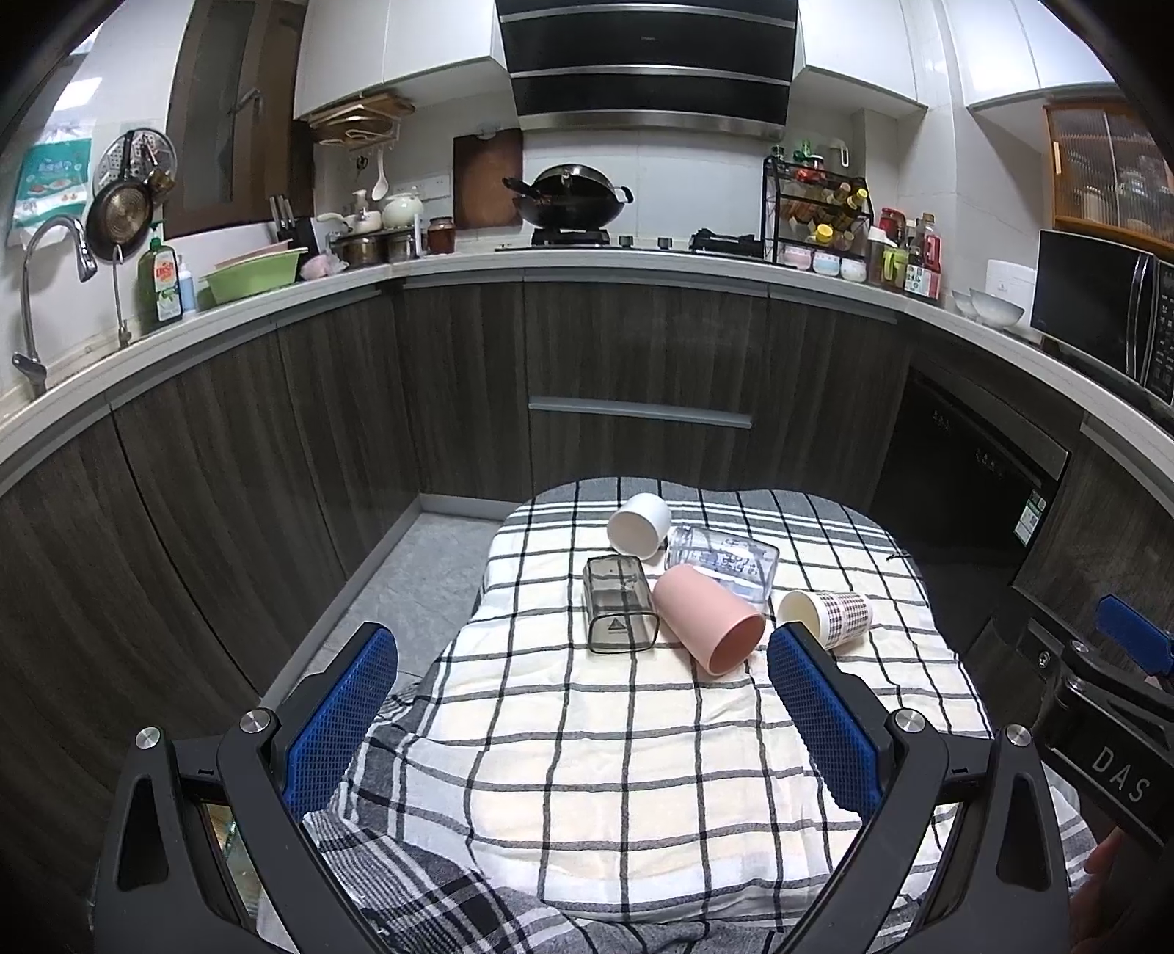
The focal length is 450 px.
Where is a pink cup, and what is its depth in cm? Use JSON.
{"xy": [707, 617], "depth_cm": 39.2}
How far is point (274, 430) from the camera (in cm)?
75.2
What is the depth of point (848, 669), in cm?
39.3
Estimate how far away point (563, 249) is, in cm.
95.4
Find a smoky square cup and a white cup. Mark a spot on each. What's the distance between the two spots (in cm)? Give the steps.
Smoky square cup: at (617, 614), depth: about 47.5 cm
White cup: at (637, 524), depth: about 53.4 cm
Gap across the image: about 9.8 cm
Depth gap = 53.4 - 47.5 = 5.9 cm
Total distance = sqrt(gap across the image^2 + depth gap^2) = sqrt(9.8^2 + 5.9^2) = 11.4 cm
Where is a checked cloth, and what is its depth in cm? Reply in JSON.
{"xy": [623, 771], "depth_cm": 32.0}
